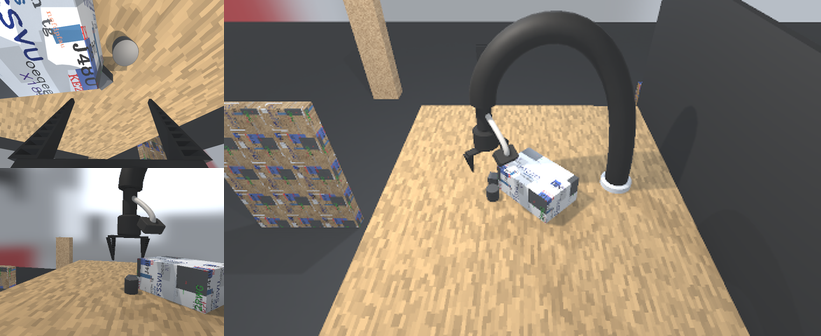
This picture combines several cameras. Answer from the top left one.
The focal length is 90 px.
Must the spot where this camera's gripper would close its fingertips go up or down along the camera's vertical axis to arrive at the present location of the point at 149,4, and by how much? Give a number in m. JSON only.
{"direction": "up", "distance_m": 0.131}

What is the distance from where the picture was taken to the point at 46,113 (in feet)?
0.831

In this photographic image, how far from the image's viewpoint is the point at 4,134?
0.321 metres

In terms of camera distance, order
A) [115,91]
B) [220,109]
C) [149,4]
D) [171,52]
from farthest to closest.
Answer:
[220,109] → [115,91] → [171,52] → [149,4]

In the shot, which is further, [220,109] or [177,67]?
[220,109]

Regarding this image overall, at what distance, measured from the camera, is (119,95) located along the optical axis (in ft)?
0.706

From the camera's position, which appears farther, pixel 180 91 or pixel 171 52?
pixel 180 91

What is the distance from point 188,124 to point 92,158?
7.653ft

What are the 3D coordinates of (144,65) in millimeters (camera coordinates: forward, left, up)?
(172, -65, 35)

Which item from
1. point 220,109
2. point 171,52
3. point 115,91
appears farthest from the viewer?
point 220,109

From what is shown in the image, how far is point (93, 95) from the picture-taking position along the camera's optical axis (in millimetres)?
214

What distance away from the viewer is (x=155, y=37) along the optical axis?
0.468 ft

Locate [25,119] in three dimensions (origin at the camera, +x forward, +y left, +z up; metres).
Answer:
(0.268, 0.266, -0.109)

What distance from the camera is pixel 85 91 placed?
0.206 metres

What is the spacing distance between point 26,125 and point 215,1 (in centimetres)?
51.8

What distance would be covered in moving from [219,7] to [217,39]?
46 millimetres

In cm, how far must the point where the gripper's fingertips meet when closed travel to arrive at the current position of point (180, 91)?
19.2

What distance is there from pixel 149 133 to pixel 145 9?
36.3 centimetres

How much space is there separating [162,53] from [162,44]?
15 millimetres

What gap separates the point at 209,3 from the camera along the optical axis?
0.393ft

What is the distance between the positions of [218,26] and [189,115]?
23.5 cm

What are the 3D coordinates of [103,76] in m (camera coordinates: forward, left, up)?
(0.151, 0.015, 0.012)

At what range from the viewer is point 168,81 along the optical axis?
0.192 metres

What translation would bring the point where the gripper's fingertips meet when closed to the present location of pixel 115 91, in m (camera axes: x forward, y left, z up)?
(0.094, -0.009, 0.003)

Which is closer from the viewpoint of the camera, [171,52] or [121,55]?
[121,55]

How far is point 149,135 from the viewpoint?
0.334 meters
